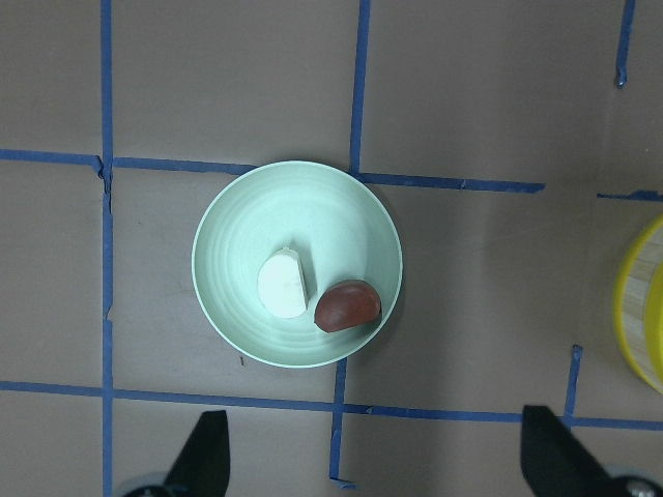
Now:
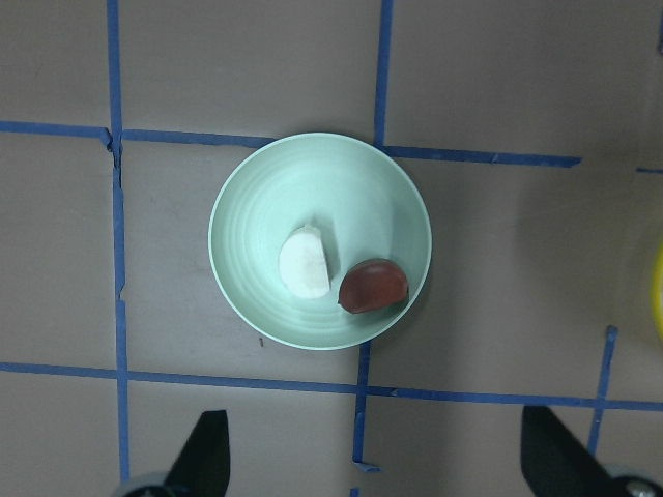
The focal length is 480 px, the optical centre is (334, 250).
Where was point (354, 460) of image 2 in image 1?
[331, 477]
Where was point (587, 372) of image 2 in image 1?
[556, 390]
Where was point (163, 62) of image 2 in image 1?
[152, 96]
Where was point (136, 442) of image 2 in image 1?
[119, 459]
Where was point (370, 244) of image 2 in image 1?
[345, 266]
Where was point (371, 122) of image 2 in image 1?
[347, 151]
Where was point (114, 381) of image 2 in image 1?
[99, 399]
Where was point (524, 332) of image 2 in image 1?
[494, 351]
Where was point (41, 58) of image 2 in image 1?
[38, 91]
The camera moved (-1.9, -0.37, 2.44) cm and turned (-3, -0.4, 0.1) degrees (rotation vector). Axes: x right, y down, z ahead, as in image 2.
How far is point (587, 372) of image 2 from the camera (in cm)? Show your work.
Same point in image 1: (556, 390)
Lens distortion: small
Without the rotation = (556, 390) rotated by (3, 0.4, -0.1) degrees = (557, 363)
Parallax in x = 557 - 587 = -30 px
Pixels from centre = 557 - 334 = 223 px
Depth = (focal length * move right - pixels from centre * move ahead) / parallax = (480 * (-1.9) - 223 * 2.44) / (-30) = (-912 - 544.12) / (-30) = -1456.12 / (-30) = 48.5 cm
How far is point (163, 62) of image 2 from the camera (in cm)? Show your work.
Same point in image 1: (152, 96)
Lens distortion: small
Without the rotation = (152, 96) rotated by (3, 0.4, -0.1) degrees = (152, 69)
Parallax in x = 152 - 163 = -11 px
Pixels from centre = 152 - 334 = -182 px
Depth = (focal length * move right - pixels from centre * move ahead) / parallax = (480 * (-1.9) - (-182) * 2.44) / (-11) = (-912 - (-444.08)) / (-11) = -467.92 / (-11) = 42.5 cm
